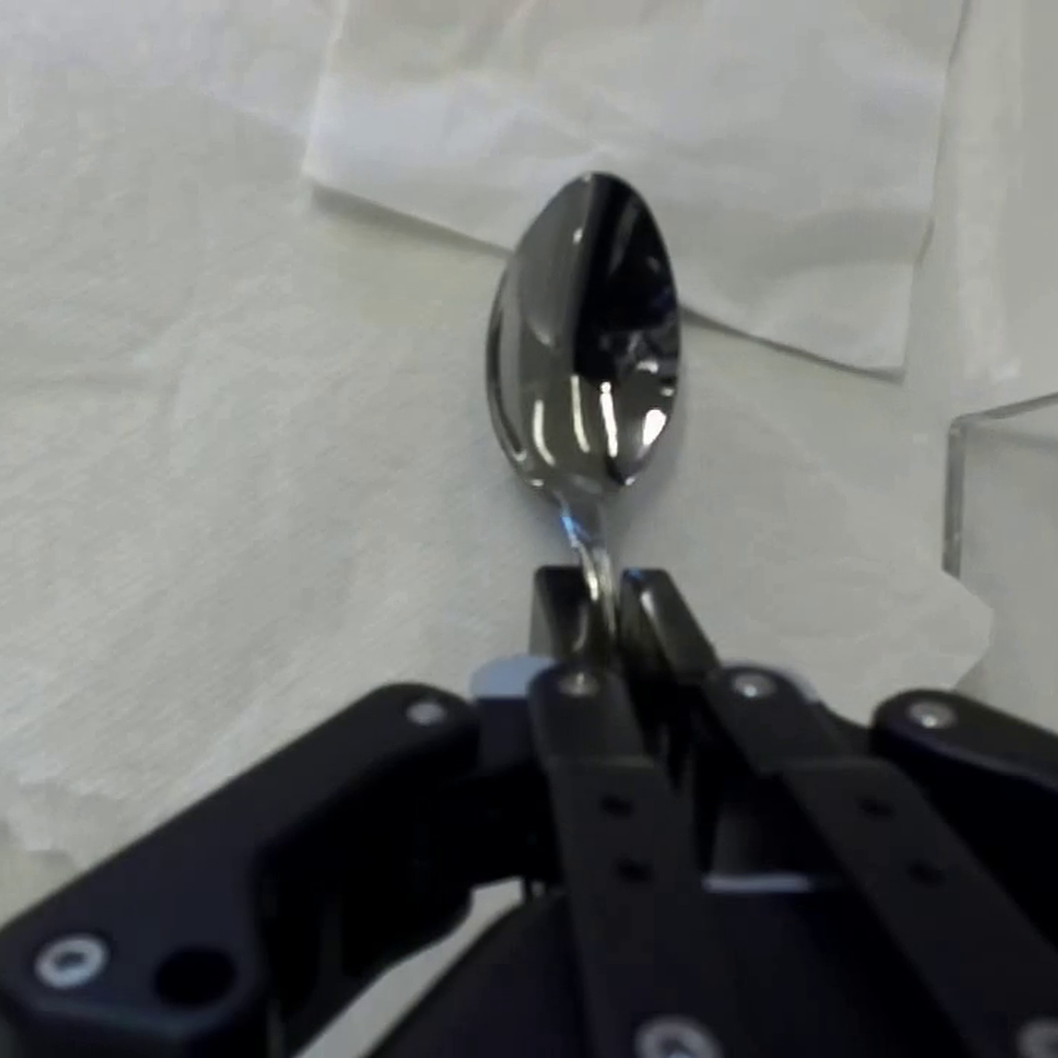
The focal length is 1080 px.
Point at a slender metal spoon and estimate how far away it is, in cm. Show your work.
Location: (584, 340)
Edges: (491, 415), (670, 415)
Size in the image = 670 - 491 = 179 px
Physical size ≈ 3.1 cm
Depth = focal length * physical size / size in the image = 1080 * 3.1 / 179 = 18.7 cm
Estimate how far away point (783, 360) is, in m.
0.209
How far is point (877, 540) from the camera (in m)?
0.210
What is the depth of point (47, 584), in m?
0.171
